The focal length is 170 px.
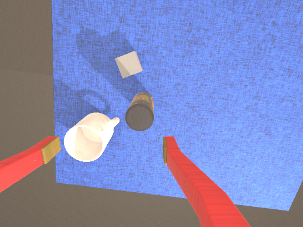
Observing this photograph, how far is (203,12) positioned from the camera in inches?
15.14

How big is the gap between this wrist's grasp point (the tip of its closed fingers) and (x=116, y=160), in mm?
360

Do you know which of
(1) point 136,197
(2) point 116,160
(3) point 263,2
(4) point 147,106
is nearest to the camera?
(4) point 147,106

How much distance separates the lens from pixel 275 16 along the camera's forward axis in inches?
15.16

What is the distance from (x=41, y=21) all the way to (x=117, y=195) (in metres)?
1.461

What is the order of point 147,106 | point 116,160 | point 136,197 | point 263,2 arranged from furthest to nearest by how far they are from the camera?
point 136,197
point 116,160
point 263,2
point 147,106

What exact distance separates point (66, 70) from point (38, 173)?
145.6 centimetres

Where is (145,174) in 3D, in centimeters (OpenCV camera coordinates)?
(-1.8, 17.6, 50.6)

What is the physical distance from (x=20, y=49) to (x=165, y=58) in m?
1.270

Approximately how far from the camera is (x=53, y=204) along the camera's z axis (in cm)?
158.8

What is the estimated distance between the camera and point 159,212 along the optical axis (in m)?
1.601

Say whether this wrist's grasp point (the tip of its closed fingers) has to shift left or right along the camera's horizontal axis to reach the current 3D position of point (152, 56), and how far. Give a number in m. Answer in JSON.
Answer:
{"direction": "right", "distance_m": 0.040}

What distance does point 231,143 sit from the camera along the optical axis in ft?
1.558

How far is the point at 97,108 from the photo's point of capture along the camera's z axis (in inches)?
17.75

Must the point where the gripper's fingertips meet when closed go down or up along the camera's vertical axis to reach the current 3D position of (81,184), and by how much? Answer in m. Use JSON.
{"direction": "down", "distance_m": 0.186}

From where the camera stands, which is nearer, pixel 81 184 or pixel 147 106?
pixel 147 106

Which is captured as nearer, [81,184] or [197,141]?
[197,141]

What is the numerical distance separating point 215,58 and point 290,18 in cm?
17.8

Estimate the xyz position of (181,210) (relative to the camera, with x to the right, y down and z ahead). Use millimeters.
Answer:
(279, 885, 1592)

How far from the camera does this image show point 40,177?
1.505 m

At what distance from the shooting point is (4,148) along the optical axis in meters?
1.429

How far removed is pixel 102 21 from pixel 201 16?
0.223m

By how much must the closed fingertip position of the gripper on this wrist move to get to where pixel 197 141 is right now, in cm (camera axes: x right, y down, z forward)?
(16.1, 5.0, 31.8)

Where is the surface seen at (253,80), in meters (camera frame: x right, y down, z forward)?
(0.250, -0.080, 0.426)

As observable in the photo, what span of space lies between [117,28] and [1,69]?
131.6 centimetres

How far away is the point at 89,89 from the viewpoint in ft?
1.432
